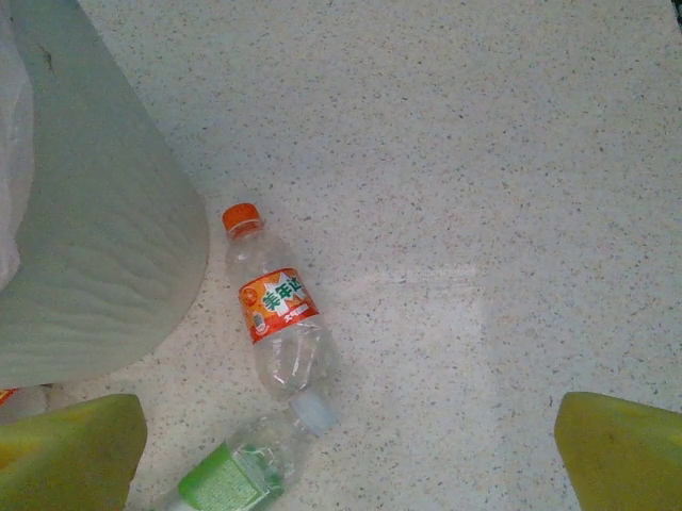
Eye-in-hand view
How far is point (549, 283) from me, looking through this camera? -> 359 millimeters
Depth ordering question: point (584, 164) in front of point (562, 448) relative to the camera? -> No
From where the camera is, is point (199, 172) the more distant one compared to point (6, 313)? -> Yes
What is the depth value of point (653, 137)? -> 396 millimeters
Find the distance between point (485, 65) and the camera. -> 421 millimeters
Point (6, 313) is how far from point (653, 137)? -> 508 millimeters
